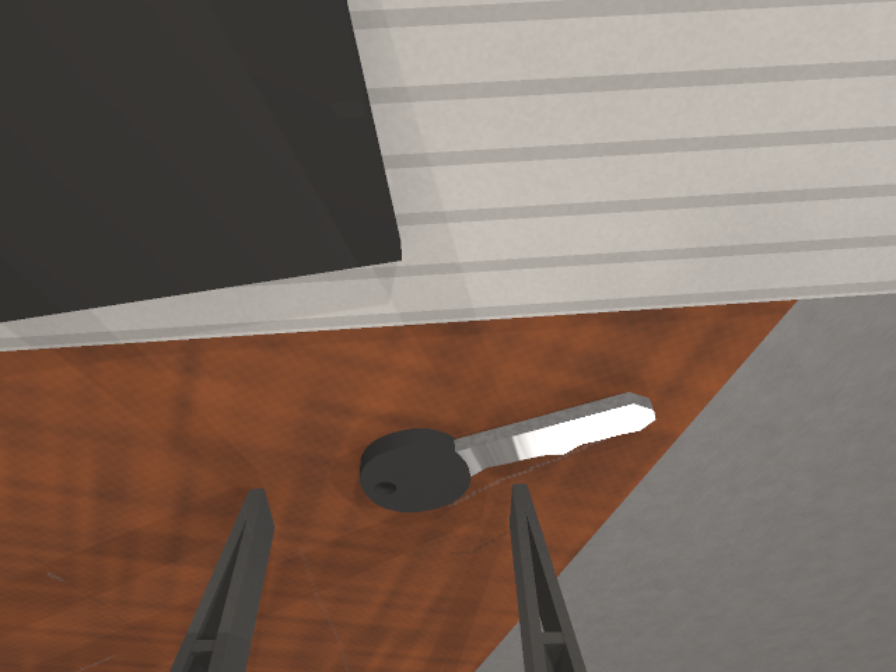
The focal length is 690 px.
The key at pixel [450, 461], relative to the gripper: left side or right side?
right
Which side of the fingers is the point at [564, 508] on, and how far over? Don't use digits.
right: three centimetres
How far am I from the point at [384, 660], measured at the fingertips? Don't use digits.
seven centimetres
